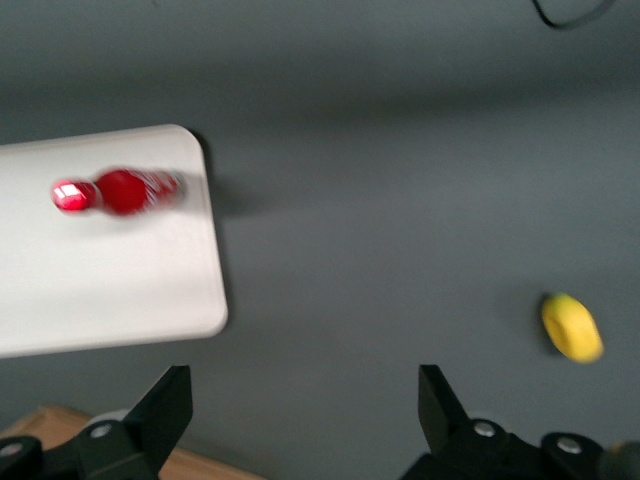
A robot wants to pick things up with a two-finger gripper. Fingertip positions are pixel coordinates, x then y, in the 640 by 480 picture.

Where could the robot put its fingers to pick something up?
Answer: [[96, 166], [102, 224]]

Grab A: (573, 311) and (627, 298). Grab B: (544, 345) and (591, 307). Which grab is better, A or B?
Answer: B

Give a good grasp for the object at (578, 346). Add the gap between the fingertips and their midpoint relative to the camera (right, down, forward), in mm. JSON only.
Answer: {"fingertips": [[551, 354], [579, 294]], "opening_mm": 84, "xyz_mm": [307, 108, 486]}

